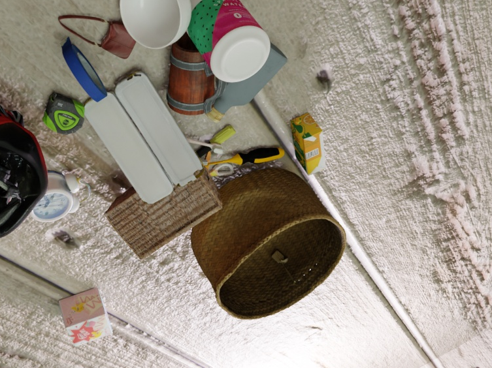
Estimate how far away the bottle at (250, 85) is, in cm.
103.3
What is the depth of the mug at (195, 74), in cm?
95.3
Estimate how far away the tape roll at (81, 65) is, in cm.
89.0
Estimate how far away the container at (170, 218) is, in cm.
111.2
